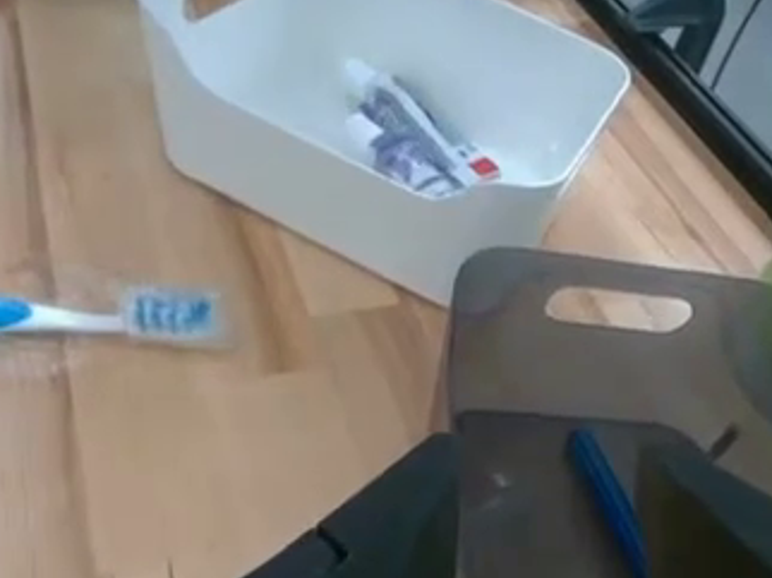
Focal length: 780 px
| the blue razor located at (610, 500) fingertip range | 189 mm |
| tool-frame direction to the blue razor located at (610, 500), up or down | down |
